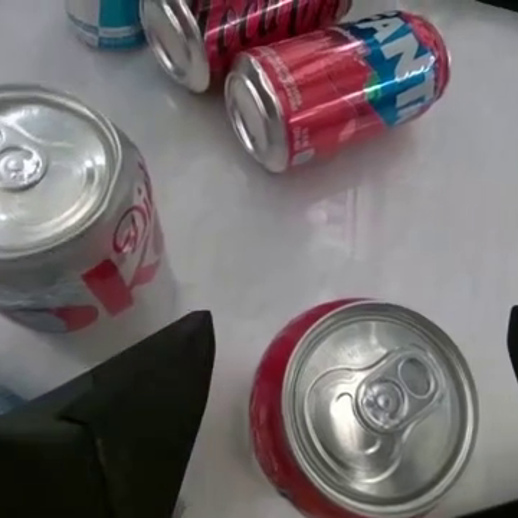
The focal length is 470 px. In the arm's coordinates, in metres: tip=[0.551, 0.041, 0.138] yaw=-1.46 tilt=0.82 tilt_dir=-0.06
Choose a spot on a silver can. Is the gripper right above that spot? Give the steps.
Silver can: at (28, 209)
Where the gripper would land: (342, 355)
Error right in the picture ≈ -0.084 m
Error up in the picture ≈ 0.033 m
Picture right, in the arm's axes = (cos(yaw), sin(yaw)) = (cos(-1.46), sin(-1.46)) = (0.111, -0.994)
Picture up, in the arm's axes = (-sin(yaw), cos(yaw)) = (0.994, 0.111)
Move = error right × picture right + error up × picture up = -0.084 × (0.111, -0.994) + 0.033 × (0.994, 0.111) = (0.023, 0.087) m
Goal = tip + move = (0.551, 0.041) + (0.023, 0.087) = (0.574, 0.128) m
Distance to move = √(0.023² + 0.087²) = 0.090 m
Lined up (within 0.02 m)? 0.090 ≥ 0.02, so no
